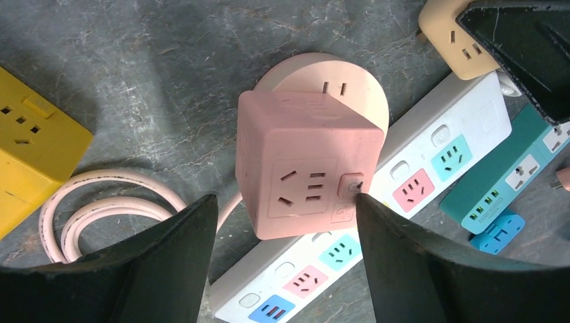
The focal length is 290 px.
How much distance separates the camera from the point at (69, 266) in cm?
6.6
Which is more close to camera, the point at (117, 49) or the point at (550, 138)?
point at (117, 49)
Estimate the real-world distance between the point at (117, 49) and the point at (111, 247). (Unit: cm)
12.6
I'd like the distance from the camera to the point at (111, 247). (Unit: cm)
8.1
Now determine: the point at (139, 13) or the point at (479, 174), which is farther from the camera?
point at (479, 174)
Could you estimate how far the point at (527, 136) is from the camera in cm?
27.8
